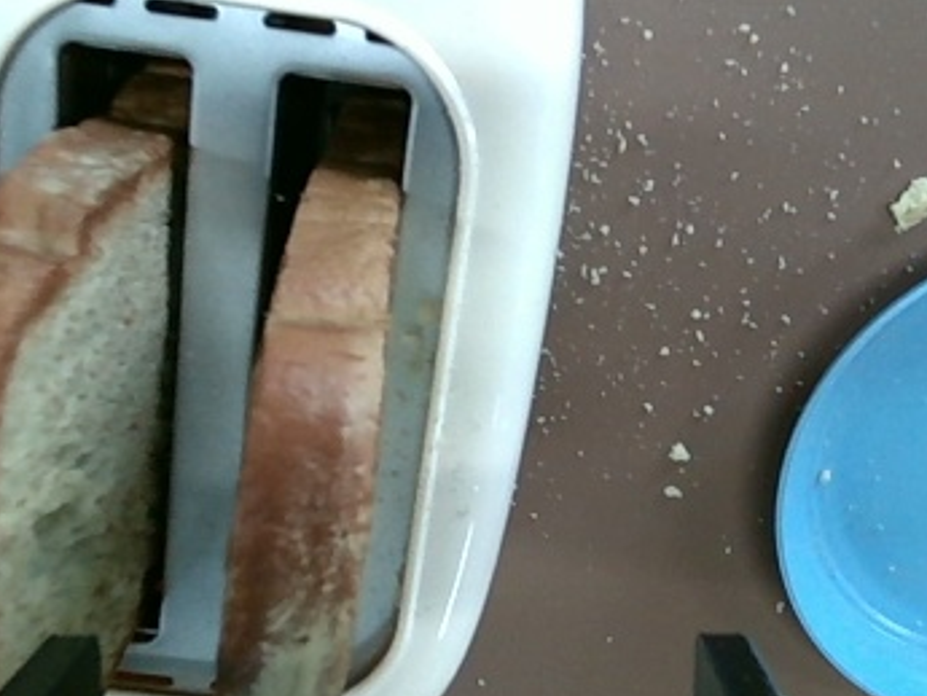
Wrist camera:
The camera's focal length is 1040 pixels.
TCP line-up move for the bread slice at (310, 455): left: 1.0 centimeters / up: 3.9 centimeters
